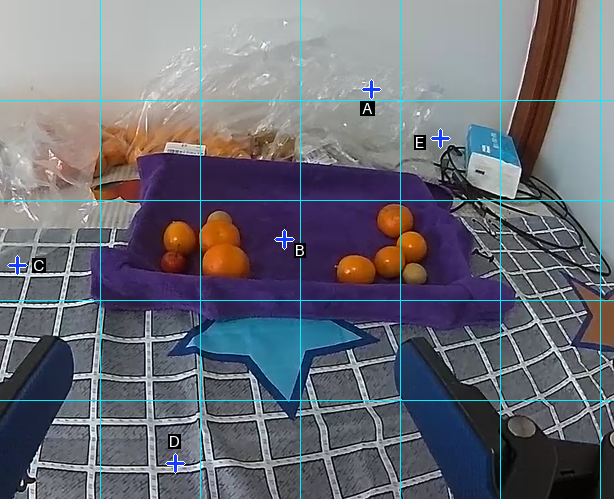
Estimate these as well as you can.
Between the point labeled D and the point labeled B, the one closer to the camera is the point labeled D.
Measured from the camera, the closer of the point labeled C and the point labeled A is the point labeled C.
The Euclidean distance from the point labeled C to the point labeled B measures 283 millimetres.
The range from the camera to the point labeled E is 712 millimetres.
